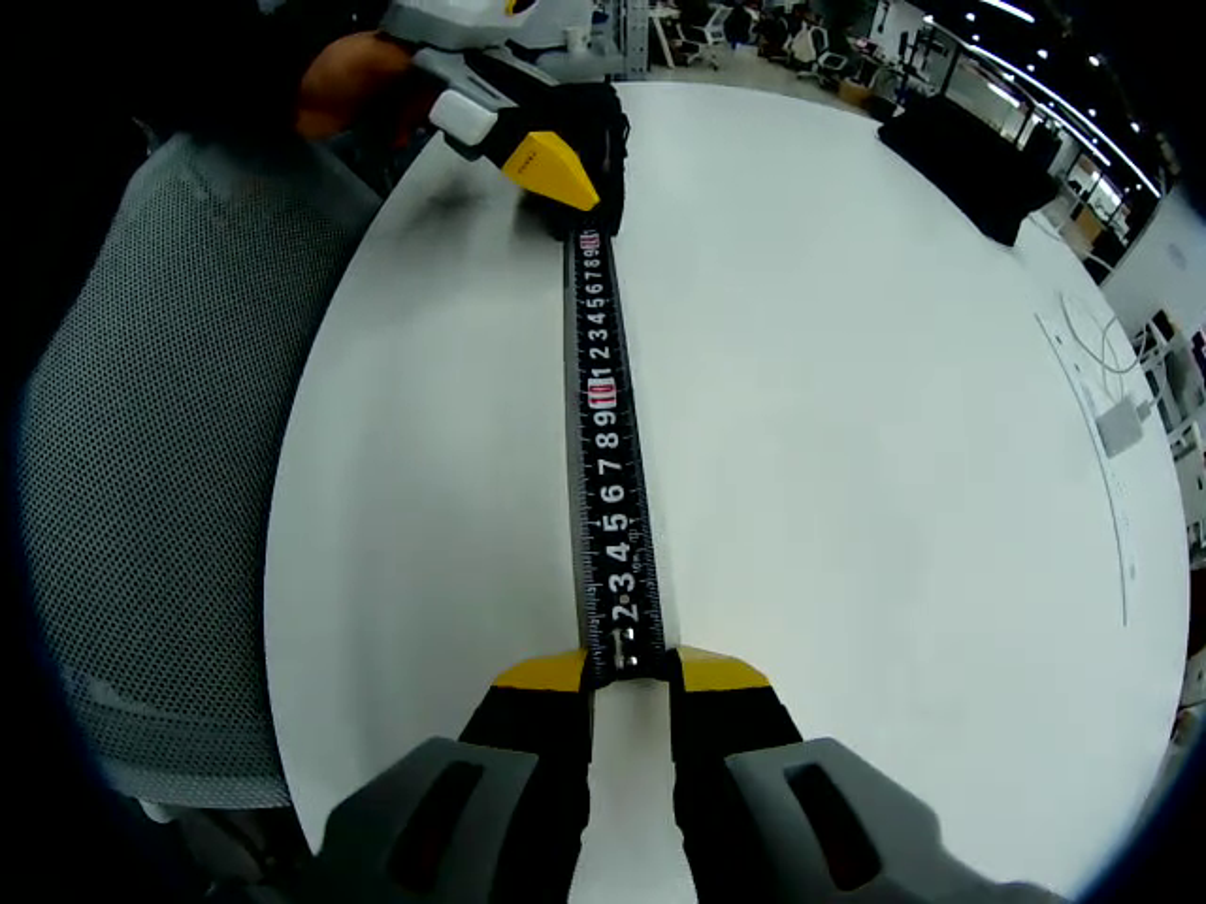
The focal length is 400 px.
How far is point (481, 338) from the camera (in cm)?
17.7
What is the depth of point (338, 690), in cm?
11.7
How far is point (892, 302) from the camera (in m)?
0.19
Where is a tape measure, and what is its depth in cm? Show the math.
Pixel: (613, 532)
Edges: (571, 460), (640, 452)
Size in pixels = √((640 − 571)² + (460 − 452)²) = 69 px
True size ≈ 2.4 cm
Distance = focal length × true size ÷ size in pixels = 400 × 2.4 ÷ 69 = 13.9 cm
